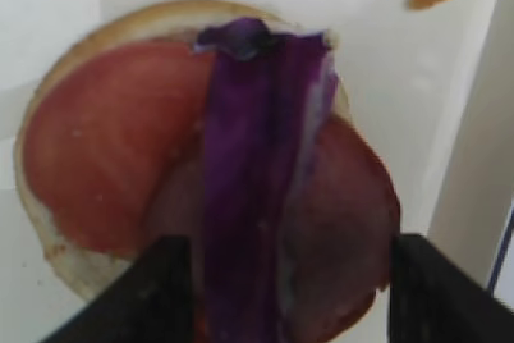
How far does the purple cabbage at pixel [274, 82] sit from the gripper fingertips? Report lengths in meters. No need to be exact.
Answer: Something like 0.04 m.
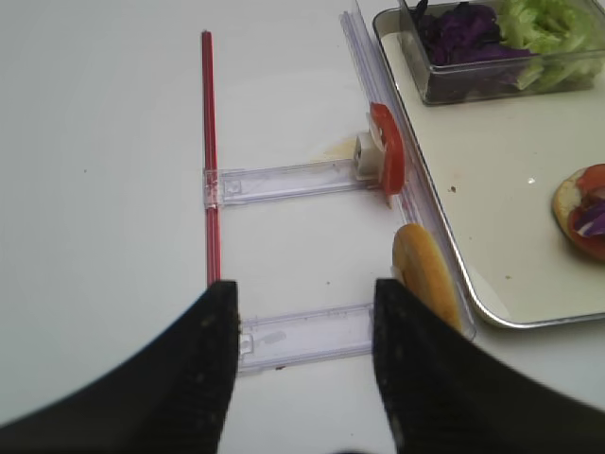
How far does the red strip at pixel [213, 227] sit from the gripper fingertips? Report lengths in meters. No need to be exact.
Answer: Something like 0.28 m.
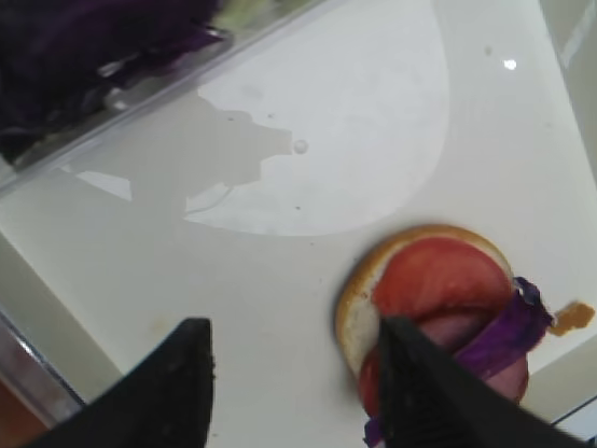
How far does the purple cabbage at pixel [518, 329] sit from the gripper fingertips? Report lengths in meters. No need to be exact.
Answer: Something like 0.13 m.
